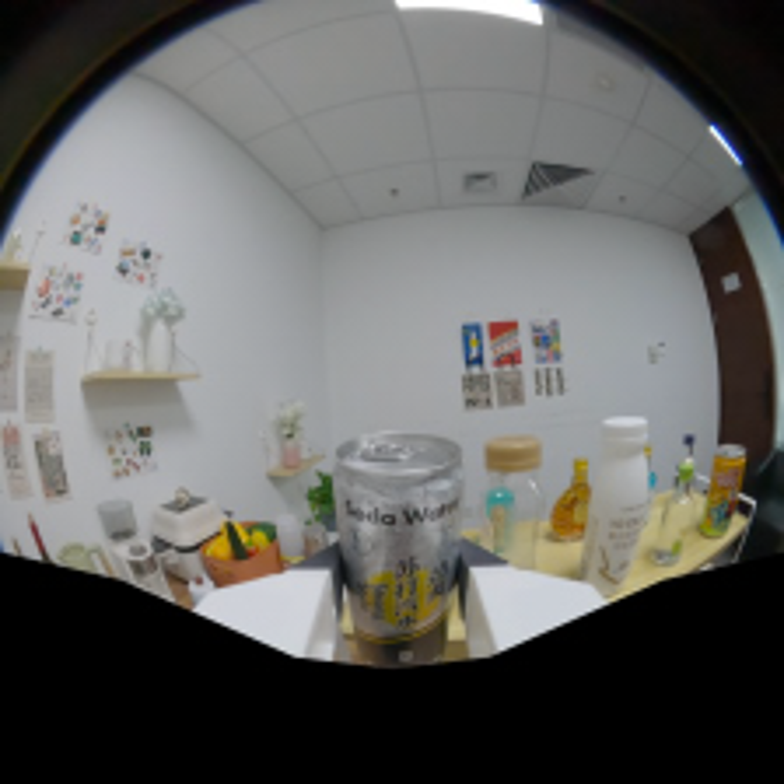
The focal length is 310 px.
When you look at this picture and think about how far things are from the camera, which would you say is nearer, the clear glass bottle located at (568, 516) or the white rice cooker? In the comparison between the clear glass bottle located at (568, 516) and the white rice cooker, the closer to the camera is the clear glass bottle.
